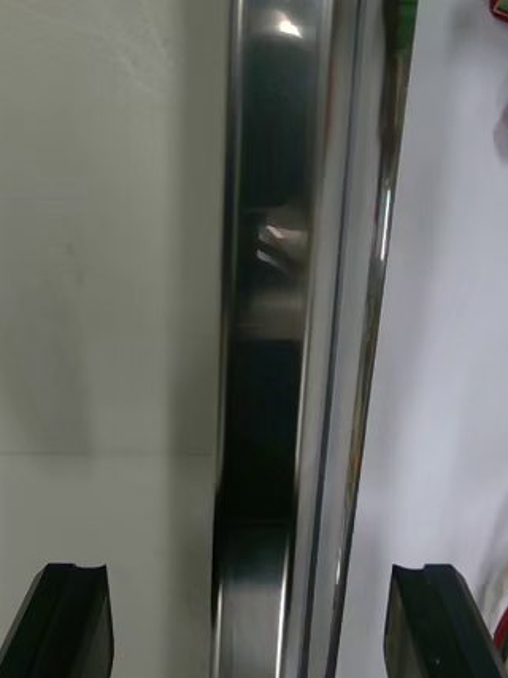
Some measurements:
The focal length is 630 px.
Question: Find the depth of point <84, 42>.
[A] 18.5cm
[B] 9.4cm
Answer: [B]

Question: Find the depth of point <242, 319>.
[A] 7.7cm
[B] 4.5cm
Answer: [A]

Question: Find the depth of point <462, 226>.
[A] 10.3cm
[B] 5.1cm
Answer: [A]

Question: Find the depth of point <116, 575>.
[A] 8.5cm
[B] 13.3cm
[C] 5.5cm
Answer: [B]

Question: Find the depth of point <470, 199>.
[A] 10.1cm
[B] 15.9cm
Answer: [A]

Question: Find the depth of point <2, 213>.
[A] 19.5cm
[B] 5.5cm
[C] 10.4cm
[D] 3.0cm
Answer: [C]

